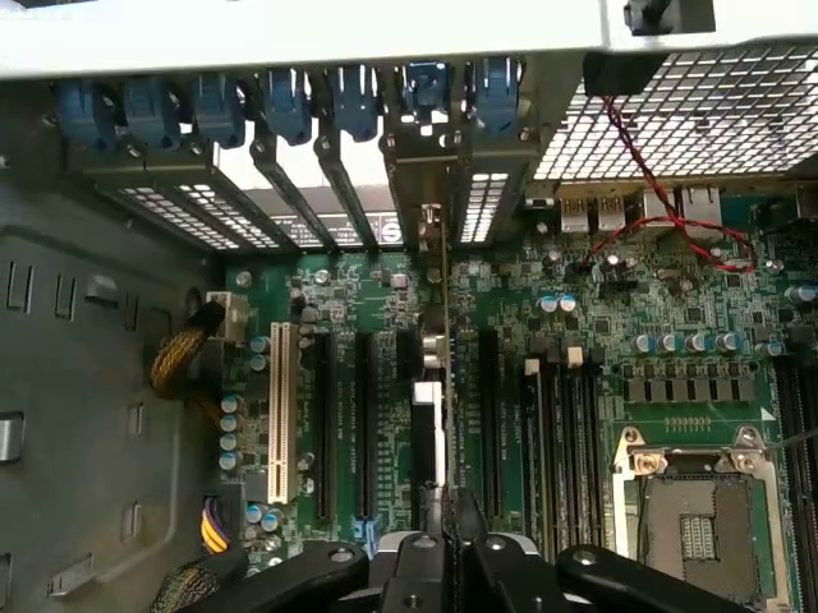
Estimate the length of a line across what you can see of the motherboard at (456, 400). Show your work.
True span ~ 28.1 cm
Edge pixels: (223, 399), (802, 403)
Apparent span = sqrt((802 - 223)**2 + (403 - 399)**2) = 579 px
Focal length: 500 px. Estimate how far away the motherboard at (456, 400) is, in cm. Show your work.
Depth = focal length * true span / apparent span = 500 * 28.1 / 579 = 24.3 cm
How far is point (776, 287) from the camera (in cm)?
24.9
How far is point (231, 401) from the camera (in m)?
0.247
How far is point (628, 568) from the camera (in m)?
0.094
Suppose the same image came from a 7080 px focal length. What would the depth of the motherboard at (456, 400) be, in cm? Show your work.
Depth = focal length * true span / apparent span = 7080 * 28.1 / 579 = 343.6 cm
